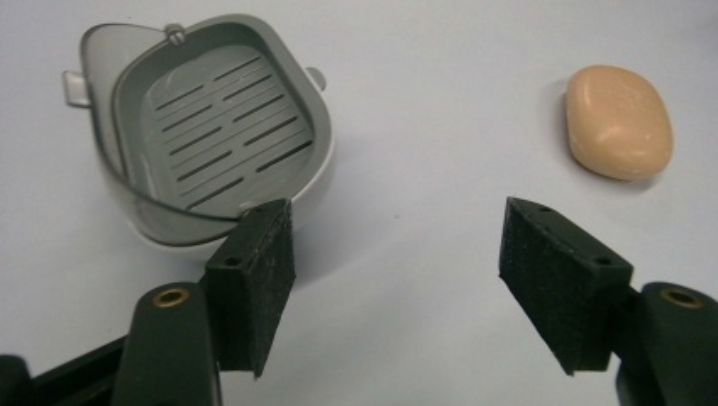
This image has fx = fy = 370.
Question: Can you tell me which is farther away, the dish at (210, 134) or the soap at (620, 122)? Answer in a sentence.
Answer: Comparing the dish at (210, 134) with the soap at (620, 122), the object at greater depth is the soap.

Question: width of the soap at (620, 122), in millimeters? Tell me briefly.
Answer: The breadth of the soap at (620, 122) is about 59 mm.

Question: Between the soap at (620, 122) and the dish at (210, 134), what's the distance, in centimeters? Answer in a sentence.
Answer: The segment joining the soap at (620, 122) and the dish at (210, 134) has a length of 21.9 cm.

